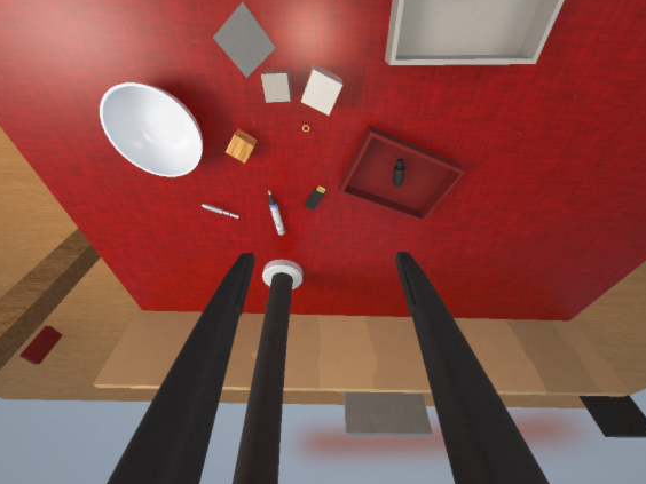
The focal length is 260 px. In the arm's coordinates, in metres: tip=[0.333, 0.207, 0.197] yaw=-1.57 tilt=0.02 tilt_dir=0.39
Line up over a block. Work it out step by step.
Block: pixel (322, 89)
Where the gripper would land: (325, 101)
Gap right in the picture ≈ -0.003 m
Gap up in the picture ≈ 0.013 m
Picture right, in the arm's axes = (cos(yaw), sin(yaw)) = (cos(-1.57), sin(-1.57)) = (0.001, -1.000)
Picture up, in the arm's axes = (-sin(yaw), cos(yaw)) = (1.000, 0.001)
Move = gap right × picture right + gap up × picture up = -0.003 × (0.001, -1.000) + 0.013 × (1.000, 0.001) = (0.013, 0.003) m
Target = tip + move = (0.333, 0.207) + (0.013, 0.003) = (0.346, 0.210) m
Distance to move = √(0.013² + 0.003²) = 0.013 m
Lined up already (within 0.02 m)? 0.013 < 0.02, so yes
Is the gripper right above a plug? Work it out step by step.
Plug: pixel (399, 173)
Where the gripper would land: (325, 101)
Gap right in the picture ≈ 0.116 m
Gap up in the picture ≈ -0.111 m
Picture right, in the arm's axes = (cos(yaw), sin(yaw)) = (cos(-1.57), sin(-1.57)) = (0.001, -1.000)
Picture up, in the arm's axes = (-sin(yaw), cos(yaw)) = (1.000, 0.001)
Move = gap right × picture right + gap up × picture up = 0.116 × (0.001, -1.000) + (-0.111) × (1.000, 0.001) = (-0.111, -0.116) m
Target = tip + move = (0.333, 0.207) + (-0.111, -0.116) = (0.222, 0.091) m
Distance to move = √((-0.111)² + (-0.116)²) = 0.161 m
Lined up (within 0.02 m)? 0.161 ≥ 0.02, so no
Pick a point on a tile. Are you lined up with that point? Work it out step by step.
Tile: pixel (244, 40)
Where the gripper would land: (325, 101)
Gap right in the picture ≈ -0.097 m
Gap up in the picture ≈ 0.059 m
Picture right, in the arm's axes = (cos(yaw), sin(yaw)) = (cos(-1.57), sin(-1.57)) = (0.001, -1.000)
Picture up, in the arm's axes = (-sin(yaw), cos(yaw)) = (1.000, 0.001)
Move = gap right × picture right + gap up × picture up = -0.097 × (0.001, -1.000) + 0.059 × (1.000, 0.001) = (0.059, 0.097) m
Target = tip + move = (0.333, 0.207) + (0.059, 0.097) = (0.392, 0.304) m
Distance to move = √(0.059² + 0.097²) = 0.114 m
Lined up (within 0.02 m)? 0.114 ≥ 0.02, so no
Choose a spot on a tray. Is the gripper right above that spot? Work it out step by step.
Tray: pixel (380, 173)
Where the gripper would land: (325, 101)
Gap right in the picture ≈ 0.091 m
Gap up in the picture ≈ -0.120 m
Picture right, in the arm's axes = (cos(yaw), sin(yaw)) = (cos(-1.57), sin(-1.57)) = (0.001, -1.000)
Picture up, in the arm's axes = (-sin(yaw), cos(yaw)) = (1.000, 0.001)
Move = gap right × picture right + gap up × picture up = 0.091 × (0.001, -1.000) + (-0.120) × (1.000, 0.001) = (-0.120, -0.091) m
Target = tip + move = (0.333, 0.207) + (-0.120, -0.091) = (0.213, 0.116) m
Distance to move = √((-0.120)² + (-0.091)²) = 0.151 m
Lined up (within 0.02 m)? 0.151 ≥ 0.02, so no
